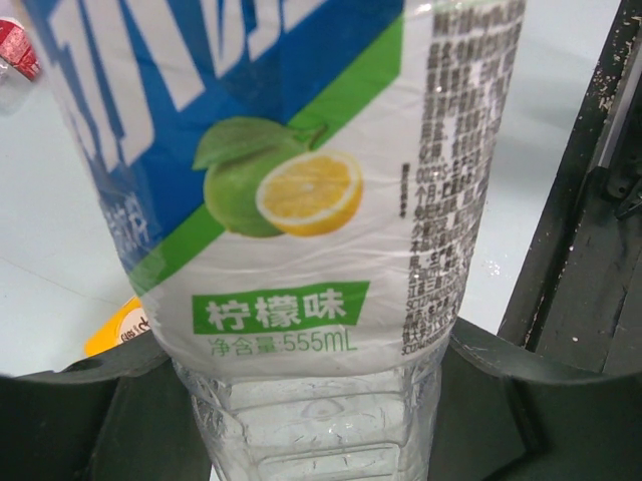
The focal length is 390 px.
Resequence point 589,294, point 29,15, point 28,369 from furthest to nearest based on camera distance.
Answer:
point 28,369 → point 589,294 → point 29,15

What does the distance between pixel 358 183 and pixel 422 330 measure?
3.5cm

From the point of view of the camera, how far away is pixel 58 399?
48 millimetres

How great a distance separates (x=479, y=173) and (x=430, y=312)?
0.03 meters

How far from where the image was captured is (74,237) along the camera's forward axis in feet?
1.51

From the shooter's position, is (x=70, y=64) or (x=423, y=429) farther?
(x=423, y=429)

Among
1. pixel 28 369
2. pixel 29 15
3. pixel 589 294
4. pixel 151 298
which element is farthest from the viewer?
pixel 28 369

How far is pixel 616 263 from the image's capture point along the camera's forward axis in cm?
38.7

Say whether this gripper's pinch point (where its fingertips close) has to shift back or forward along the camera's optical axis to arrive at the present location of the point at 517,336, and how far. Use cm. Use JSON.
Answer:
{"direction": "forward", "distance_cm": 23.4}

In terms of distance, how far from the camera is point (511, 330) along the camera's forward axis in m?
0.39

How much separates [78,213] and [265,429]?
0.48 meters

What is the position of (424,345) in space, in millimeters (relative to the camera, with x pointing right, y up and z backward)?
(20, -21, -79)

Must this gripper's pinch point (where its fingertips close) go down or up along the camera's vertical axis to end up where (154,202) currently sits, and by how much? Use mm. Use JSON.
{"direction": "up", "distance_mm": 24}

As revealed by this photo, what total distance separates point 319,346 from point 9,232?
0.56 meters

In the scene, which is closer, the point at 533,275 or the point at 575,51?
the point at 533,275

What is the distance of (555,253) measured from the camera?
0.40 metres

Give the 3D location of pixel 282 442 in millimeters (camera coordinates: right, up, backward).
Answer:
(-9, -45, -87)

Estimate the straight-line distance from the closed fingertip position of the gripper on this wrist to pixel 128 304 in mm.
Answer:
294

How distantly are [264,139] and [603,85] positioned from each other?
542mm

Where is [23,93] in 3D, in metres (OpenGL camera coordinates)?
(-0.406, 0.202, -0.523)

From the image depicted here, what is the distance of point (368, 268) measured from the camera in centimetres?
6.4

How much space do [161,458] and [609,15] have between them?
62.2cm

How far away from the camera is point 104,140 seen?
0.05 meters

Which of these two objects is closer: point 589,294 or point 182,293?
point 182,293

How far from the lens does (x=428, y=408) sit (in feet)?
0.31

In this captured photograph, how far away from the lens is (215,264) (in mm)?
61

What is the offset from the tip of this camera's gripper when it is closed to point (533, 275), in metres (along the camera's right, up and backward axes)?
(0.215, -0.015, -0.248)
